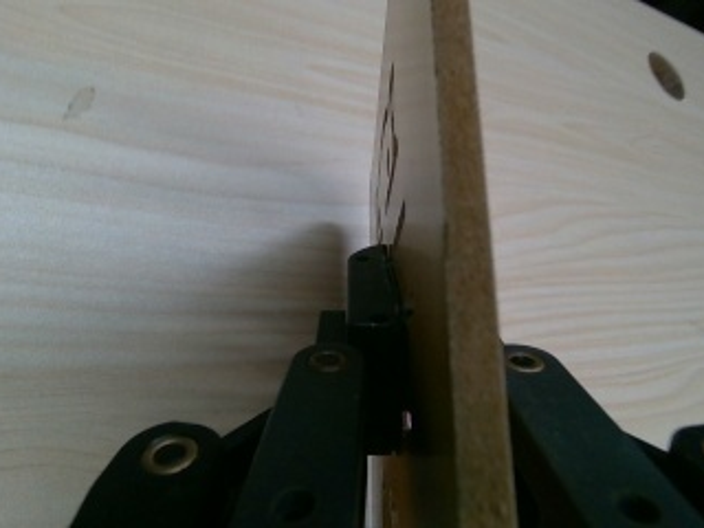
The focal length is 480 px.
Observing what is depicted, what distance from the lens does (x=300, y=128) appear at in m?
0.20

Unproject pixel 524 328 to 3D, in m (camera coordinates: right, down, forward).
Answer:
(0.083, 0.031, 0.228)

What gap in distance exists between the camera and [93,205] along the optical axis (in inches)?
6.12

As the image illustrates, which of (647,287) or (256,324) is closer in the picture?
(256,324)

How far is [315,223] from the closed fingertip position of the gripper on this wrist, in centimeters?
8.8

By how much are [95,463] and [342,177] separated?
137 millimetres

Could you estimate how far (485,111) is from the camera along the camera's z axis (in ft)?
0.89

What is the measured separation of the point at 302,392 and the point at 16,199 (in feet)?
0.42

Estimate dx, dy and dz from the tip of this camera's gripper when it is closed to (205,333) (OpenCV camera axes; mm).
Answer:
(-60, 17, 46)

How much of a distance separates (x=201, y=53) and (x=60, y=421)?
146mm

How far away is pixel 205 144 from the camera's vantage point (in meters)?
0.18

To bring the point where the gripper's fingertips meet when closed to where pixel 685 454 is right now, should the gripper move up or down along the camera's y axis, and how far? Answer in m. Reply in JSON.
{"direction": "down", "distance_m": 0.017}

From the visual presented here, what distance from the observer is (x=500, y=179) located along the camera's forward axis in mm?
257

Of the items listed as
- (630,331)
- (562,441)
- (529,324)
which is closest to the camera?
(562,441)

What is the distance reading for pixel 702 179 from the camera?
1.237 feet

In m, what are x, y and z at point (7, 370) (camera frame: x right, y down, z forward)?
(-0.095, 0.029, 0.131)

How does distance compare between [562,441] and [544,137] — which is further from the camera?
[544,137]

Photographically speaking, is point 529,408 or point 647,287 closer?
point 529,408

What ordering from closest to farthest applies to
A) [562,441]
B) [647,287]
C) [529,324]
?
[562,441], [529,324], [647,287]

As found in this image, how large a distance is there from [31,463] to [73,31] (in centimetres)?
14.5

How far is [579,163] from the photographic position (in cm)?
29.8

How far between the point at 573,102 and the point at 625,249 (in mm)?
107

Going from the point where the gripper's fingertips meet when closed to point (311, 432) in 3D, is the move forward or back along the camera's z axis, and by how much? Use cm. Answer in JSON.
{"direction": "back", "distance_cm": 5.2}

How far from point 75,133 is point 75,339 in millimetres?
71

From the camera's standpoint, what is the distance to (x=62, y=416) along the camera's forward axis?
13.3 cm

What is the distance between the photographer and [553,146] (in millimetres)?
291

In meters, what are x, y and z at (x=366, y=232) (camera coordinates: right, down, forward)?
(0.006, -0.014, 0.204)
